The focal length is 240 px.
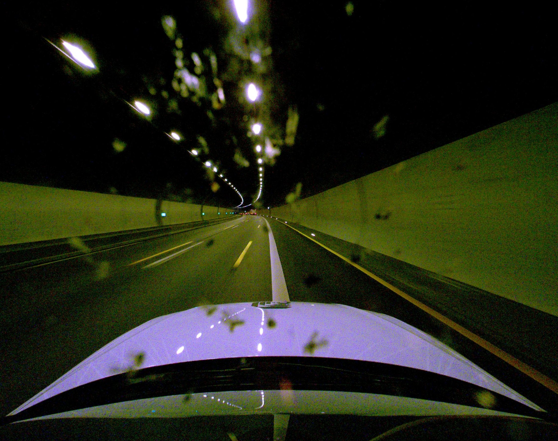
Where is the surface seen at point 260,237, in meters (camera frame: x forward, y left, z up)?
(15.10, 1.22, -1.03)

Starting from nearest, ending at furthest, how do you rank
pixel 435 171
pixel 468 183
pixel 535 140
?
pixel 535 140 → pixel 468 183 → pixel 435 171

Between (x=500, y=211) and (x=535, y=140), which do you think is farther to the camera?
(x=500, y=211)

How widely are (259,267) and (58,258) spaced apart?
6.95 meters

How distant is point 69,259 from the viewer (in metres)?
7.89

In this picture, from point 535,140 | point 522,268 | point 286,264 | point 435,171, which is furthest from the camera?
point 286,264

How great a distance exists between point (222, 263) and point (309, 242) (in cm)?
618

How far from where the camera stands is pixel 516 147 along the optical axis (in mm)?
4112

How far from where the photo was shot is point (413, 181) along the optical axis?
7043 mm

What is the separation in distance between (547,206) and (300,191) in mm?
22231

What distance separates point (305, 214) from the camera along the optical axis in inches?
1051

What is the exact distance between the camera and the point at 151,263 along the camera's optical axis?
7.27 m

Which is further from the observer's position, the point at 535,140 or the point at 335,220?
the point at 335,220

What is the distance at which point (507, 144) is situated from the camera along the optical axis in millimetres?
4230

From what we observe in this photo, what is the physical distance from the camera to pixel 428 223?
6579 millimetres

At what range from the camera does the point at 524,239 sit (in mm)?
4192

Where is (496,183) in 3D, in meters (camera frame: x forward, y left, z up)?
(4.60, -4.02, 0.68)

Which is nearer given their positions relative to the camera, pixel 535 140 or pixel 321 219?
pixel 535 140

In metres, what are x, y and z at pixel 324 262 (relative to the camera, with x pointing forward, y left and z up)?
(7.51, -1.40, -1.28)

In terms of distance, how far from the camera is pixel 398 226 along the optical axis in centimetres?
803

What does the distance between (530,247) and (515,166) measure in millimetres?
1334

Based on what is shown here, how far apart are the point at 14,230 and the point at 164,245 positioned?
7510 millimetres

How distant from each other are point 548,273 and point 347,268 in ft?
12.0
